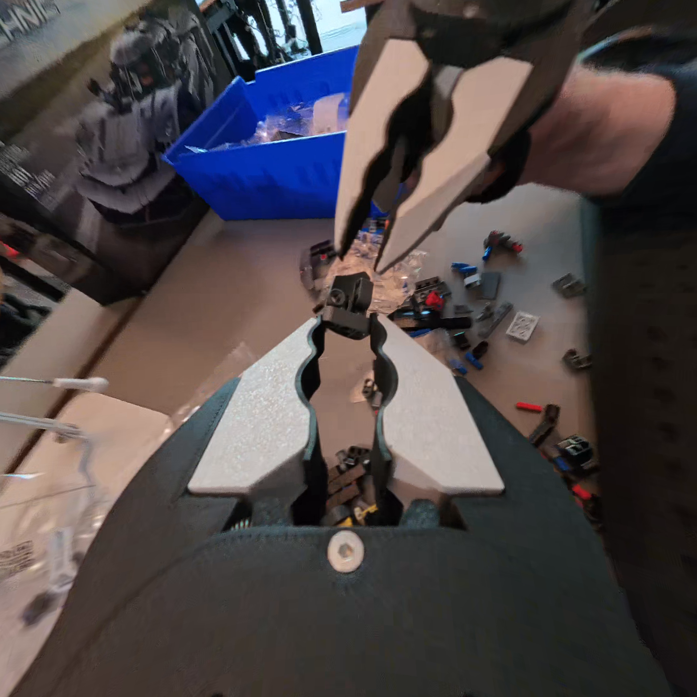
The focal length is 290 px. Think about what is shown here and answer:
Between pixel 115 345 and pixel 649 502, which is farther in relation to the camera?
pixel 115 345

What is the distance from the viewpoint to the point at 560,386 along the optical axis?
0.212 metres

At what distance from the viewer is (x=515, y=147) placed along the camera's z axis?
0.141m

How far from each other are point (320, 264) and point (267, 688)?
0.337 m

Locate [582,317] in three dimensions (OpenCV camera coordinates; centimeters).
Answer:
(18.5, -2.5, 23.2)

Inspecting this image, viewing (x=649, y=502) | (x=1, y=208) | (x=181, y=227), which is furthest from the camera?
(x=181, y=227)

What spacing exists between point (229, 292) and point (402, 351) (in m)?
0.315

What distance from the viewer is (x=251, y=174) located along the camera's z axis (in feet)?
1.145

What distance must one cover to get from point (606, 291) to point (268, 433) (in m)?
0.261

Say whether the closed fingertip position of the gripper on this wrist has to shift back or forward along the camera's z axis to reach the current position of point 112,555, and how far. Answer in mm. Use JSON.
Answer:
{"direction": "back", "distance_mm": 100}

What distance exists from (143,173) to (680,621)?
0.603m

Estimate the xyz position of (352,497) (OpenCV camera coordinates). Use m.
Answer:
(0.003, 0.105, 0.205)

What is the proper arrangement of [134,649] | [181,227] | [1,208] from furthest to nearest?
1. [181,227]
2. [1,208]
3. [134,649]

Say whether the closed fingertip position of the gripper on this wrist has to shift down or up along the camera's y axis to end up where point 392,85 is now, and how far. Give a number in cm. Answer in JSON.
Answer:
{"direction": "up", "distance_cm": 10.5}

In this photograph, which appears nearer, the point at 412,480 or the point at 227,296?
the point at 412,480

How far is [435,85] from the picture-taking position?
0.485ft

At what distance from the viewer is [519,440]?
2.87 inches

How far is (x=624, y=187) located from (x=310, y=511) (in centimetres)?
32.2

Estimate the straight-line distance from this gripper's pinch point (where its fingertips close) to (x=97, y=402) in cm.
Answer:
33.3

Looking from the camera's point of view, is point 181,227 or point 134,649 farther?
point 181,227

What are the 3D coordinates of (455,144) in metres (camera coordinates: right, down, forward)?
(0.045, -0.086, 0.123)

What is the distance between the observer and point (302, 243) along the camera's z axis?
37.2 cm

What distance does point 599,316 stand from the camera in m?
0.213

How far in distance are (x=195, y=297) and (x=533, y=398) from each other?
0.381m

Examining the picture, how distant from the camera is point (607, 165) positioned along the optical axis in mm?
201

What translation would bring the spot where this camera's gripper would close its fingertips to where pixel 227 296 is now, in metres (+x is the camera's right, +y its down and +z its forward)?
(-0.150, -0.049, 0.209)

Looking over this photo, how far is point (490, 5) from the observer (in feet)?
0.402
